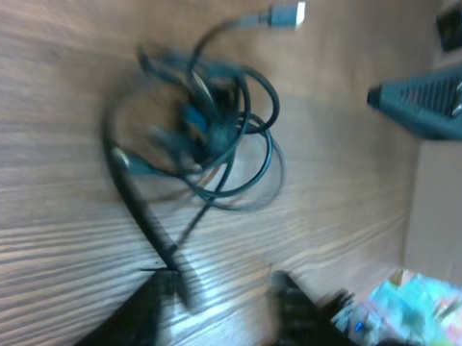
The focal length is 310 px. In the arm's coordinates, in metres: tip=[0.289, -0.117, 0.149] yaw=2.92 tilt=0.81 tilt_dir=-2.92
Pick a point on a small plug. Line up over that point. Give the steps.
Small plug: at (284, 19)
Going straight down, the gripper lands at: (59, 196)
Error right in the picture ≈ 0.243 m
Error up in the picture ≈ 0.171 m
Picture right, in the arm's axes = (cos(yaw), sin(yaw)) = (cos(2.92), sin(2.92)) = (-0.976, 0.220)
Picture up, in the arm's axes = (-sin(yaw), cos(yaw)) = (-0.220, -0.976)
Move = error right × picture right + error up × picture up = 0.243 × (-0.976, 0.220) + 0.171 × (-0.220, -0.976) = (-0.275, -0.113) m
Goal = tip + move = (0.289, -0.117) + (-0.275, -0.113) = (0.014, -0.230) m
Distance to move = √((-0.275)² + (-0.113)²) = 0.297 m
Lined up to begin with (within 0.02 m)? 0.297 ≥ 0.02, so no
